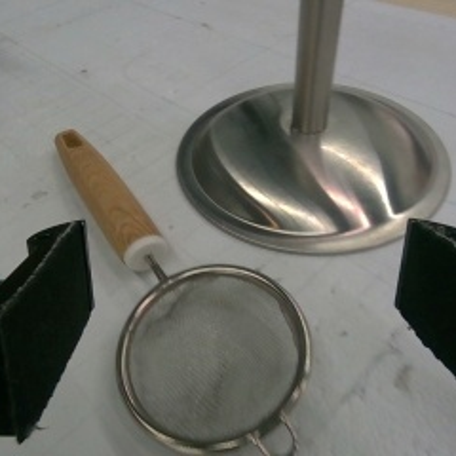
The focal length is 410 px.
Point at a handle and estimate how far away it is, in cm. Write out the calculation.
Location: (109, 200)
Endpoints: (89, 210), (126, 186)
Span in pixels = √((126 − 89)² + (210 − 186)²) = 44 px
Physical span ≈ 2.1 cm
Depth = focal length × physical span / span in pixels = 410 × 2.1 / 44 = 19.6 cm
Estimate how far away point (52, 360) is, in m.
0.079
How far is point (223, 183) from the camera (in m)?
0.217
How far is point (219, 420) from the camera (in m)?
0.141
